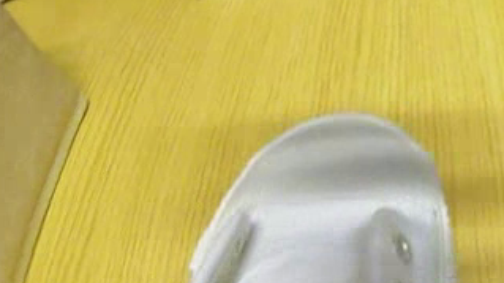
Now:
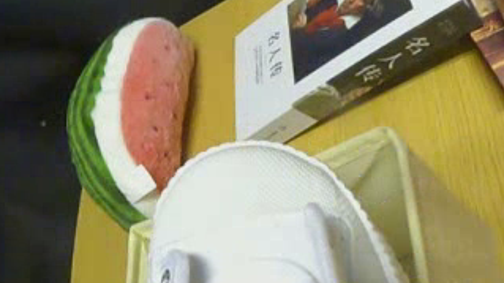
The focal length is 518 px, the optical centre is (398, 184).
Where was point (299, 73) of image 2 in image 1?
out of view
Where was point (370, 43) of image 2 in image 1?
out of view
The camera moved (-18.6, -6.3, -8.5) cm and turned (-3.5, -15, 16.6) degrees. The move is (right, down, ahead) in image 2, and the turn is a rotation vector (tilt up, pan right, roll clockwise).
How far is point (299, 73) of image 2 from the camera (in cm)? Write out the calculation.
In image 1: out of view, so can't triangulate
Depth by eye ≈ 46.1 cm
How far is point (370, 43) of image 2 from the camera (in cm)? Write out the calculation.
In image 1: out of view, so can't triangulate
Depth by eye ≈ 41.4 cm
